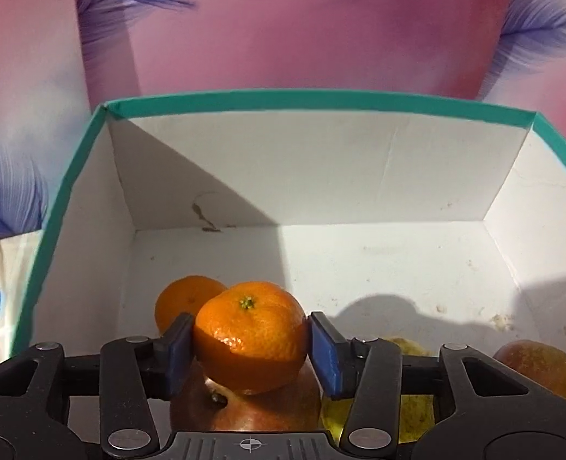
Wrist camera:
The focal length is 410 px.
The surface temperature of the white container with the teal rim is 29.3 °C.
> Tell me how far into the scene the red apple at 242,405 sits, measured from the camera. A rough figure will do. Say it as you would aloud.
one hundred fifty-four millimetres
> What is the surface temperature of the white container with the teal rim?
29.3 °C
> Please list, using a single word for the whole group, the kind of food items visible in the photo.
Fruit
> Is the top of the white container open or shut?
Open
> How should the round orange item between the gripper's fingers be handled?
It should be held with gentle, even pressure so that its skin is not bruised or torn.
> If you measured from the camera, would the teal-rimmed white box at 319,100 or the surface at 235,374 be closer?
the surface at 235,374
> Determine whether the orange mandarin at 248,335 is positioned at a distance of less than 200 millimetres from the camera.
yes
